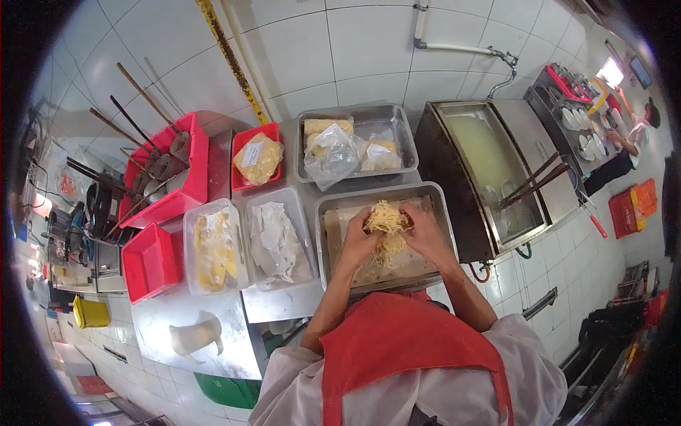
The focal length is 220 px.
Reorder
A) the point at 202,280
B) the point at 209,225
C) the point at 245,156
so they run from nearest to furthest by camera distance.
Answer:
the point at 202,280, the point at 209,225, the point at 245,156

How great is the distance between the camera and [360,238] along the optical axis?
43.6cm

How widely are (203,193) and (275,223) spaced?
13.95 inches

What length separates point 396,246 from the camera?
56.8 centimetres

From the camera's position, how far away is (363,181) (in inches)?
24.59

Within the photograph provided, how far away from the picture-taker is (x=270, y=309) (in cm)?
53.9

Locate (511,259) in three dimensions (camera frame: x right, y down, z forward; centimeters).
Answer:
(120.9, 38.3, 121.8)

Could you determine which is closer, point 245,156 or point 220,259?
point 220,259

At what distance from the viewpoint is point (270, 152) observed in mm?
599

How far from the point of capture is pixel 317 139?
2.045 ft

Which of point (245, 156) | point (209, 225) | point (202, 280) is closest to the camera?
point (202, 280)

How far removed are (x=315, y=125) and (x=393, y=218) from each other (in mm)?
407

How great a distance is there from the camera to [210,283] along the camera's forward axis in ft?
1.584

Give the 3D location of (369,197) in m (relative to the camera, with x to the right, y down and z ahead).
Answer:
(0.066, -0.026, 0.605)

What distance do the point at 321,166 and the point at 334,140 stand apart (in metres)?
0.079

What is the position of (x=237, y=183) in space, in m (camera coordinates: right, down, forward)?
(-0.351, -0.077, 0.646)

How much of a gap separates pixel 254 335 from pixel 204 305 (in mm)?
188

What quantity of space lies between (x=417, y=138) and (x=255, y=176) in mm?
719

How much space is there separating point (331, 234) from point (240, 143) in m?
0.447

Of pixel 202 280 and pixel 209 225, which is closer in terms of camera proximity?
pixel 202 280

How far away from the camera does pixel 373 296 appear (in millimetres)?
410

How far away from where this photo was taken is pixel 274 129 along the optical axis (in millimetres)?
675

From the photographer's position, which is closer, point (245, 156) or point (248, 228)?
point (248, 228)
